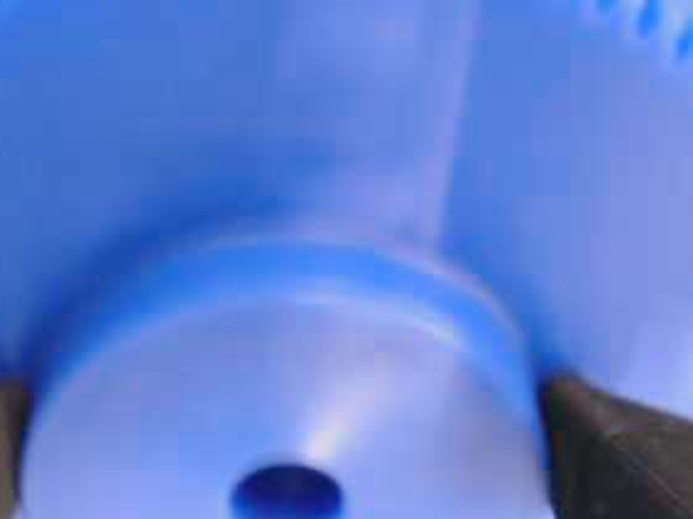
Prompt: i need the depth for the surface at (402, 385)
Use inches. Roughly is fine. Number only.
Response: 6

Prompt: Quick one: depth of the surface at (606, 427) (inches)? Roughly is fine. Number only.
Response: 5

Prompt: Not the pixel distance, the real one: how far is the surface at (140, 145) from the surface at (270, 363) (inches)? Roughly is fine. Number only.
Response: 1

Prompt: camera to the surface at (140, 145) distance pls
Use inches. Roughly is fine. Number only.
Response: 6

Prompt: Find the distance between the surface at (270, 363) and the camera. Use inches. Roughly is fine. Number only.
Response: 6

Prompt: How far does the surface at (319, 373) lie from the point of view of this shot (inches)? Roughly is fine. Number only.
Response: 6

